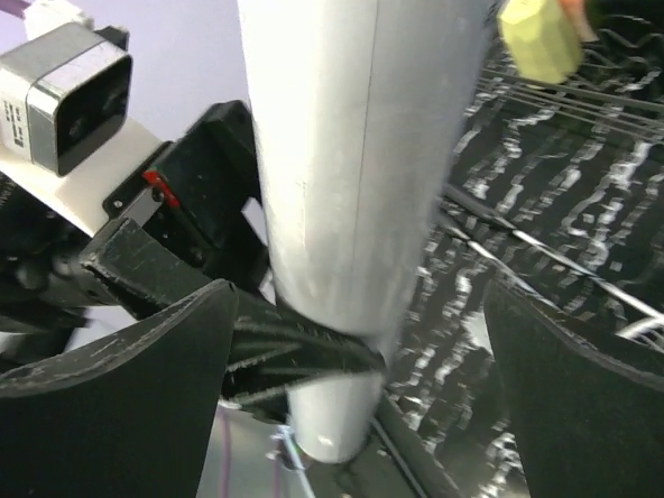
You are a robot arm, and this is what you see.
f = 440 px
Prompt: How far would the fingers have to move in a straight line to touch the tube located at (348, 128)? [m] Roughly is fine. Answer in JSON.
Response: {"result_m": 0.06}

